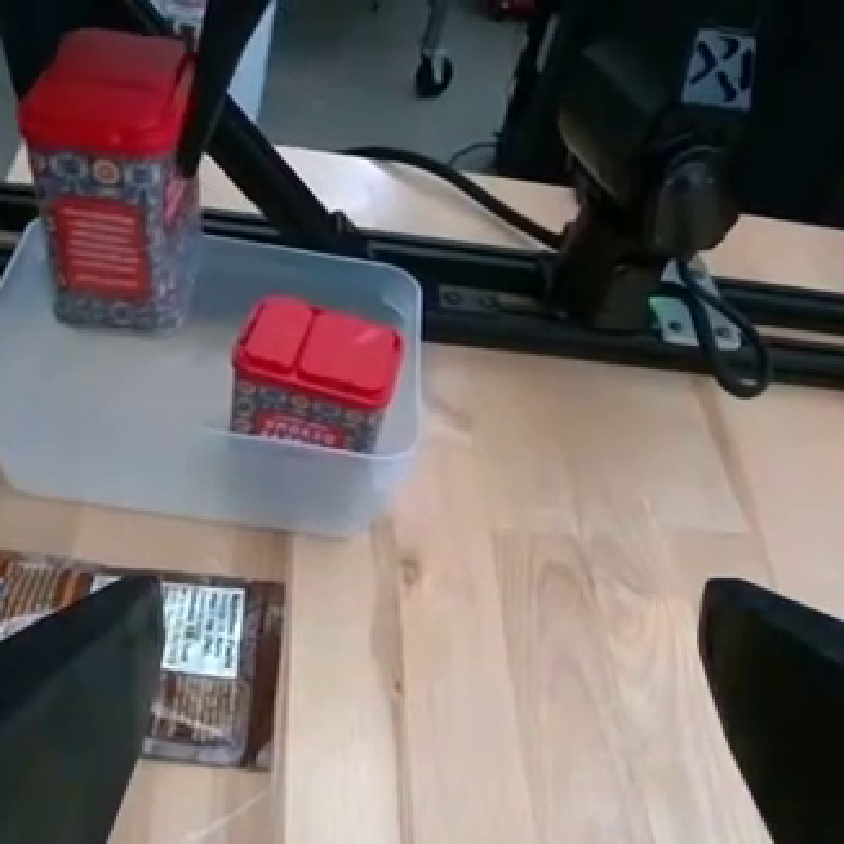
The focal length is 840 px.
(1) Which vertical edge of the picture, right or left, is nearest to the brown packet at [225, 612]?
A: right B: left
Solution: B
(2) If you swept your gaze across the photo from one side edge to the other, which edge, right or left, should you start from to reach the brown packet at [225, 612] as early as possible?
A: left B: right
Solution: A
